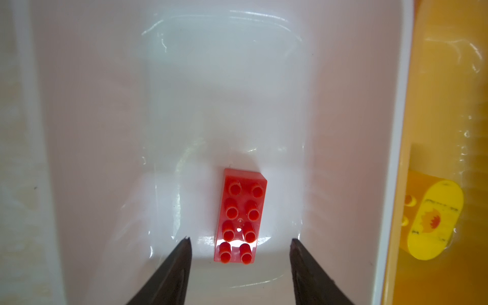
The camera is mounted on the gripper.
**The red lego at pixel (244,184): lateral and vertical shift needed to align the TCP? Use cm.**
Right: 0.4cm, up: 1.0cm.

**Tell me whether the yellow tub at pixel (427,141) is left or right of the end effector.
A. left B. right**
B. right

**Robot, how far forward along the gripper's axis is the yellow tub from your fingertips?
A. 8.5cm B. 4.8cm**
A. 8.5cm

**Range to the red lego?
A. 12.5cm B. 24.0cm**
A. 12.5cm

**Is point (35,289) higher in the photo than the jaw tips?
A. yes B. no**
B. no

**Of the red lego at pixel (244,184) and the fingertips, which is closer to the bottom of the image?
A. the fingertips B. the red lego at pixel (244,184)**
A. the fingertips

